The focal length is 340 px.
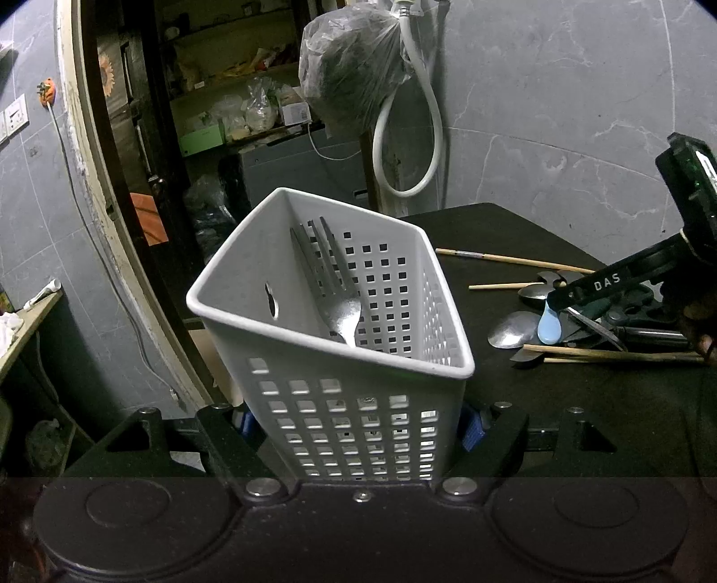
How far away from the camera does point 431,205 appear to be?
2.807 feet

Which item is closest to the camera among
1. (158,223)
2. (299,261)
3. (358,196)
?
(299,261)

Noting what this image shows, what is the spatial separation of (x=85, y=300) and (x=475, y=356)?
962 millimetres

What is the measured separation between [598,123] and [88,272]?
3.618 feet

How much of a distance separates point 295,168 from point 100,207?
25.27 inches

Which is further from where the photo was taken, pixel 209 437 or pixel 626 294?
pixel 626 294

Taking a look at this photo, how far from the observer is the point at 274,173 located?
1.034 meters

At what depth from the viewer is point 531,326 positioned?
0.973 feet

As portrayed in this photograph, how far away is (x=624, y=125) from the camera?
0.272 m

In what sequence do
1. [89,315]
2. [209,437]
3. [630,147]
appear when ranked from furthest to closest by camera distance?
[89,315]
[630,147]
[209,437]

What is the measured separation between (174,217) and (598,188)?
1608 millimetres

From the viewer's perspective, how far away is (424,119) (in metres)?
0.670

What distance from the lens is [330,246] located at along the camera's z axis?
19.2cm

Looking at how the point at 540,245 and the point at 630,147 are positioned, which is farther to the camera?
the point at 540,245

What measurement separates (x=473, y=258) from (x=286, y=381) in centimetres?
39.1

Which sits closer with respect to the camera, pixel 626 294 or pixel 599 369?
pixel 599 369

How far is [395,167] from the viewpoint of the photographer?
796 millimetres

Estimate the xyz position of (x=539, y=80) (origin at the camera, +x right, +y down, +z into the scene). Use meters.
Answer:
(0.262, -0.350, 0.373)

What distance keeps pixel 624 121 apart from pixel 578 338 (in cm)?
28.2

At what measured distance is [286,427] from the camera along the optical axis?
116 mm

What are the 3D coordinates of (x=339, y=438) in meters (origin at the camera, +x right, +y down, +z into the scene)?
(-0.010, 0.047, 0.118)

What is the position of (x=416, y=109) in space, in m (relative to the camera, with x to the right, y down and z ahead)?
(0.112, -0.454, 0.656)

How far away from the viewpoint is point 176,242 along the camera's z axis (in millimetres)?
1425
